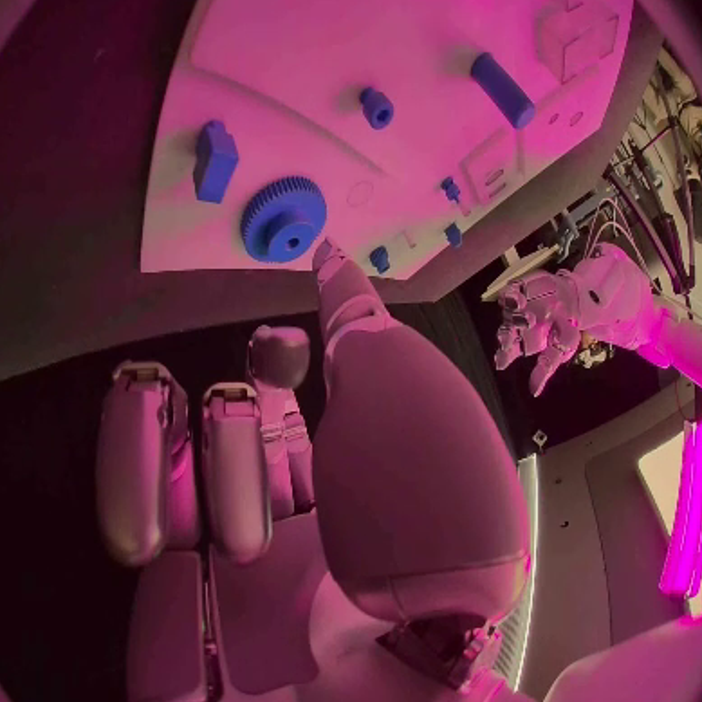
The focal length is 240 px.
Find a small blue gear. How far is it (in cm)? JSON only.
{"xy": [284, 217], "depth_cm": 13.4}
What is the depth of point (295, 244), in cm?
15.5
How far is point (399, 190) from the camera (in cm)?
18.2
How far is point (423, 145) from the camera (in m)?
0.137
